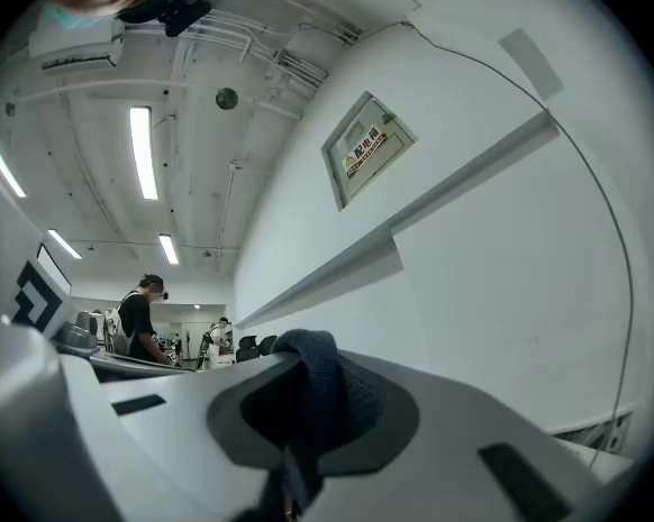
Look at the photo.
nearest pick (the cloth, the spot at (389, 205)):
cloth
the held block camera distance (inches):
Held block not visible.
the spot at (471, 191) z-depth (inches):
16.0
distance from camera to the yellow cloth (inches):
Not found.
